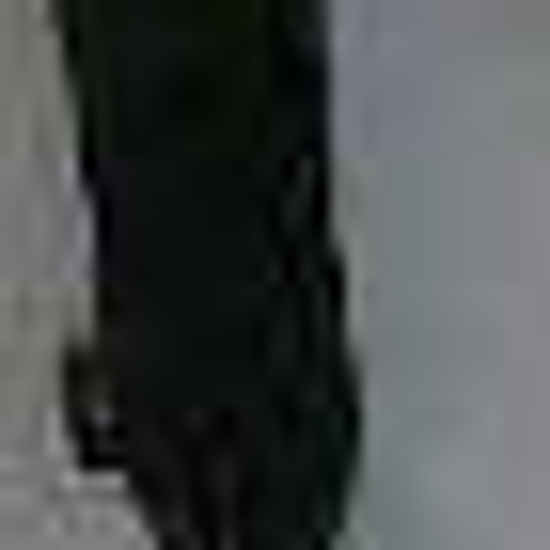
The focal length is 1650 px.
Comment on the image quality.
The image is blurry and low in resolution, with blocky edges.
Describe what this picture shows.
A dark, nearly black upright shape with a small protrusion low on its left side stands against a plain grey background.
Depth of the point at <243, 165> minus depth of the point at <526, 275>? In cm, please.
Looks like -10.5 cm.
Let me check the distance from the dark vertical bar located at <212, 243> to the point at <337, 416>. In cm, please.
Just about 3.3 cm.
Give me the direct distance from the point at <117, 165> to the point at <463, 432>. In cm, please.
Somewhere around 13.6 cm.
